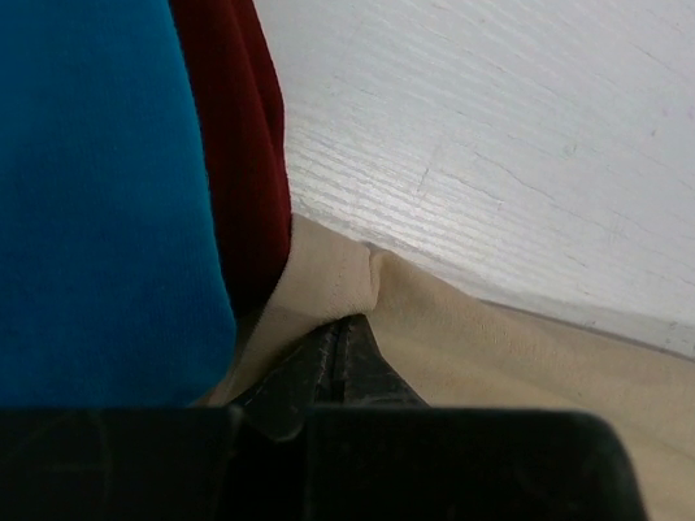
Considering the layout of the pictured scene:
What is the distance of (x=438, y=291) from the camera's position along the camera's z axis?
6.02 inches

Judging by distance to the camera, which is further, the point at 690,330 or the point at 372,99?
the point at 690,330

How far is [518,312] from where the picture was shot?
166mm

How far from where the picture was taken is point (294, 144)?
0.462ft

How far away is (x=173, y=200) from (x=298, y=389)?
3.8 centimetres

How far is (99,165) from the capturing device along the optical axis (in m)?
0.07

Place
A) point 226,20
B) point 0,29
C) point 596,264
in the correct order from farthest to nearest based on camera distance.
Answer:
point 596,264, point 226,20, point 0,29

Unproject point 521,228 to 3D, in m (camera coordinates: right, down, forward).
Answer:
(0.056, -0.010, 0.161)

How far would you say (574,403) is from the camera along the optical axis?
173 millimetres

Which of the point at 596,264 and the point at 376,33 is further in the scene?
the point at 596,264

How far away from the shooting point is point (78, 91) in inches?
2.67

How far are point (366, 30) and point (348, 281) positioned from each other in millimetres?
69

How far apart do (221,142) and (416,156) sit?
0.196 ft

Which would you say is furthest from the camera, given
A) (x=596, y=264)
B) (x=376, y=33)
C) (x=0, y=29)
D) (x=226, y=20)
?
(x=596, y=264)

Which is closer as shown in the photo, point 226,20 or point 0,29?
point 0,29

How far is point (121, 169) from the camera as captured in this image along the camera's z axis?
7.2 centimetres

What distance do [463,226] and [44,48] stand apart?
119 mm

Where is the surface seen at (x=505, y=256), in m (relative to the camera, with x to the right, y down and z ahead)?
(0.051, -0.001, 0.162)

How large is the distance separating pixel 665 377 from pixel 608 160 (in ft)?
0.28

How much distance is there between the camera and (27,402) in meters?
0.08

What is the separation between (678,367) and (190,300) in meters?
0.18

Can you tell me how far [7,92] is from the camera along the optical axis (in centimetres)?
6.5

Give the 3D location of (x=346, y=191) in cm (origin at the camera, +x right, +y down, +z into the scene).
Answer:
(0.0, -2.0, 14.6)
